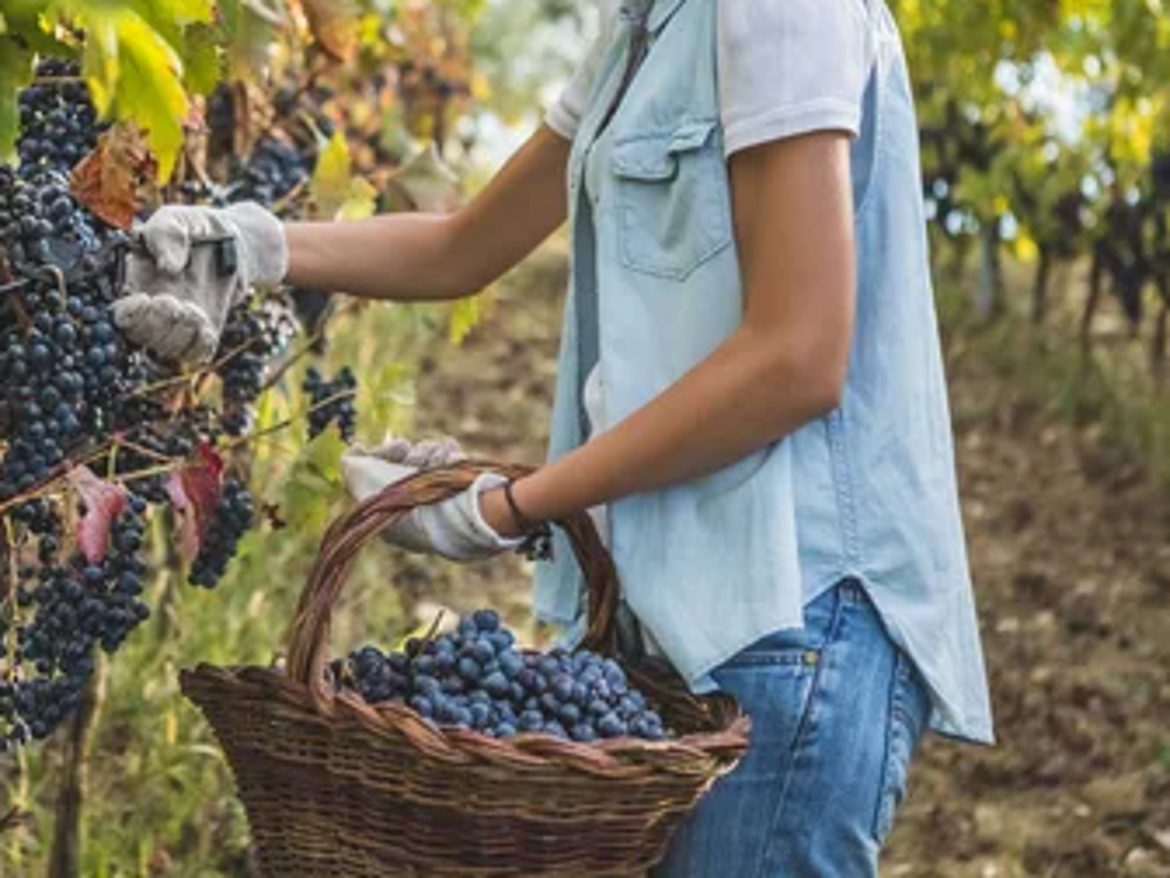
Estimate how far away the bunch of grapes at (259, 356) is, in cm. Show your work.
Edge pixels: (288, 298), (220, 416)
Actual span ≈ 18.4 cm
Span in pixels = √((288 - 220)² + (416 - 298)²) = 136 px
Focal length ≈ 2120 px
Depth = focal length · actual span / span in pixels = 2120 · 18.4 / 136 = 286.8 cm
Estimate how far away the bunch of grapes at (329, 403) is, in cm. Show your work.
Edge pixels: (345, 366), (345, 441)
Actual span ≈ 11.6 cm
Span in pixels = 441 - 366 = 75 px
Depth = focal length · actual span / span in pixels = 2120 · 11.6 / 75 = 327.9 cm
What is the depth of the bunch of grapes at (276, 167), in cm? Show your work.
Edge pixels: (233, 173), (313, 173)
Actual span ≈ 14.5 cm
Span in pixels = 313 - 233 = 80 px
Depth = focal length · actual span / span in pixels = 2120 · 14.5 / 80 = 384.2 cm
